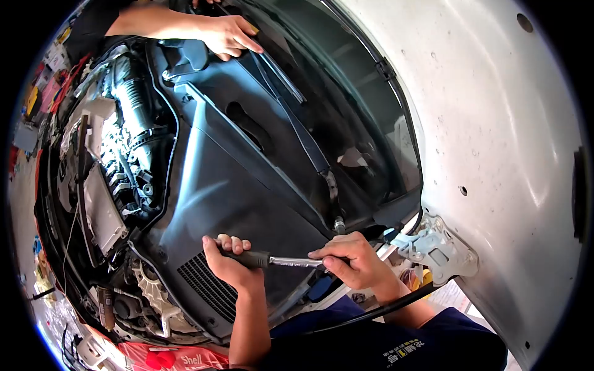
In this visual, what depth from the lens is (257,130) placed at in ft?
1.269

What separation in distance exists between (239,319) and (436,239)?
390 millimetres

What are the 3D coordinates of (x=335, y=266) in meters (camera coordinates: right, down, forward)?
(0.055, 0.101, 0.253)

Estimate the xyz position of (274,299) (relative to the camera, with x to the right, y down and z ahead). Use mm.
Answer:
(-55, 260, 421)

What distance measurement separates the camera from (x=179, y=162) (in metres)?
0.358

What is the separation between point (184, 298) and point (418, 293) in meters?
0.507

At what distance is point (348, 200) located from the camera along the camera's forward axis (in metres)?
0.454

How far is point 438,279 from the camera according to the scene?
204mm

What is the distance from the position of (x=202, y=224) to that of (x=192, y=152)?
6.12 inches

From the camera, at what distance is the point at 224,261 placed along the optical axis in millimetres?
266

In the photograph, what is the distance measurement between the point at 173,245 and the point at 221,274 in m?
0.172

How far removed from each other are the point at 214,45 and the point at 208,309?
2.107 feet

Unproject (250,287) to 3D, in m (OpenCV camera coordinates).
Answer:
(-0.075, 0.150, 0.277)

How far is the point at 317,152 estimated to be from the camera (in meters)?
0.373

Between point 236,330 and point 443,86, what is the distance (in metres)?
0.476

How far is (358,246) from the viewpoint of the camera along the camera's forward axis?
250 mm

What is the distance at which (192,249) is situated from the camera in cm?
35.1

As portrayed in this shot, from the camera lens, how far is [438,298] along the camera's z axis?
1.462 meters
